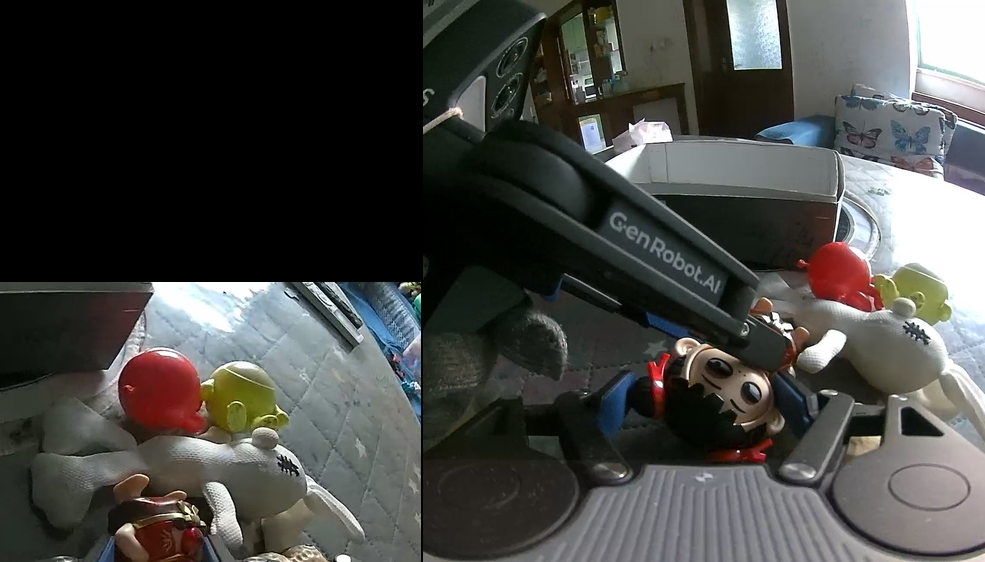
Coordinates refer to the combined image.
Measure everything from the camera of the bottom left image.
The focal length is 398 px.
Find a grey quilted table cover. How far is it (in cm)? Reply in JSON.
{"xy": [343, 414], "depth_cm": 39.4}
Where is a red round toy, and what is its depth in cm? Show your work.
Position in the image: (160, 388)
Edge pixels: (118, 395), (200, 388)
Size in the image = √((200 − 118)² + (395 − 388)²) = 82 px
Physical size ≈ 4.8 cm
Distance = focal length × physical size / size in the image = 398 × 4.8 / 82 = 23.3 cm
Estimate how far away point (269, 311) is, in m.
0.44
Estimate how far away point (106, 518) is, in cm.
20.6
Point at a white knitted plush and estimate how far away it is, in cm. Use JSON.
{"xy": [210, 462], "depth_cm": 21.1}
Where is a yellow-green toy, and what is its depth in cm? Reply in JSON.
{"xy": [239, 398], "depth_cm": 24.8}
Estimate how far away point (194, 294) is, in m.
0.38
